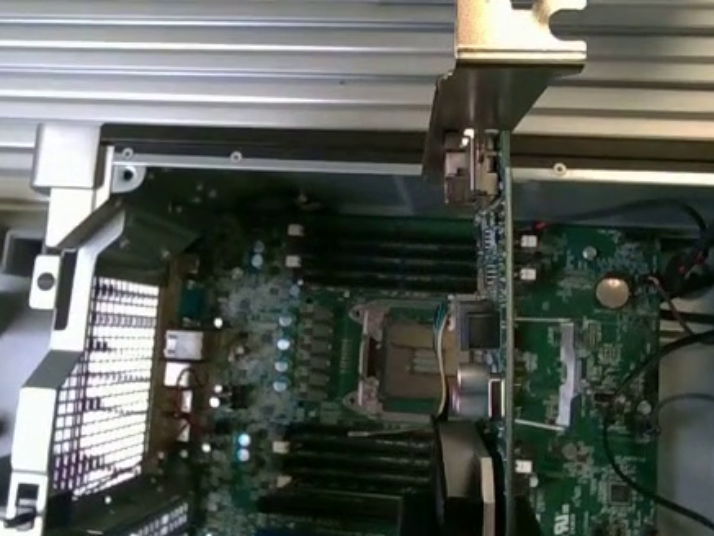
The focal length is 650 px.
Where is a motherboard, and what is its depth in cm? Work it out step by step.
Position in the image: (337, 321)
Edge pixels: (184, 405), (611, 399)
Size in the image = sqrt((611 - 184)**2 + (405 - 399)**2) = 427 px
Real size ~ 26.2 cm
Depth = focal length * real size / size in the image = 650 * 26.2 / 427 = 39.9 cm
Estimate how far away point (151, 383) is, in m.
0.39
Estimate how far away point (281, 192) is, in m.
0.38
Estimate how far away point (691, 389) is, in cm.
39.8
